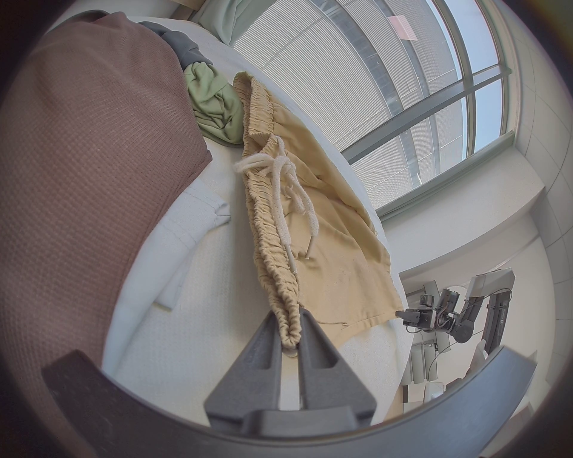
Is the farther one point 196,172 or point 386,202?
point 386,202

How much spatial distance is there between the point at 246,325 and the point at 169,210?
8.8 centimetres

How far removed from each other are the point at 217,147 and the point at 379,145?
1492mm

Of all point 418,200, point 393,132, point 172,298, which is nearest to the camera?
point 172,298

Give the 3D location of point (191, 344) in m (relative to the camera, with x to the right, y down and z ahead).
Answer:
(-0.054, 0.065, 0.066)

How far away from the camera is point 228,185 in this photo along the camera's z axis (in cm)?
13.4

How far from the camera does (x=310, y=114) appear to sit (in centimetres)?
103.5

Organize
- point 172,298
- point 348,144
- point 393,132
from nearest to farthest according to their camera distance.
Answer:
1. point 172,298
2. point 393,132
3. point 348,144

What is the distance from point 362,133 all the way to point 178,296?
1.599m

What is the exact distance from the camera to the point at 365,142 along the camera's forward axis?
1165 mm

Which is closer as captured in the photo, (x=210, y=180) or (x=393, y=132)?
(x=210, y=180)

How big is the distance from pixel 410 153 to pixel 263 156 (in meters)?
1.832

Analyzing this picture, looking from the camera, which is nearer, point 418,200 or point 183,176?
point 183,176

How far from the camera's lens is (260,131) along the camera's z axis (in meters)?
0.138

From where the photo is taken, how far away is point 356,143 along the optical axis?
121.6cm

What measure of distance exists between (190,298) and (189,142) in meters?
0.116

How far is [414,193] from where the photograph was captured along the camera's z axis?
153.9 cm

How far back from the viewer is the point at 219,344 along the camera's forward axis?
0.251ft

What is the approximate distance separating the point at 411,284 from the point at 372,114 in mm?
2276

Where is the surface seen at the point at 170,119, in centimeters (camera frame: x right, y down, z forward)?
(-8.8, -8.4, 8.3)

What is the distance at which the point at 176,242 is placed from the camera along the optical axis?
7.4cm

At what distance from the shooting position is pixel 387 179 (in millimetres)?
1485

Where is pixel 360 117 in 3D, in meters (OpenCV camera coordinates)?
(0.628, -0.942, 1.040)
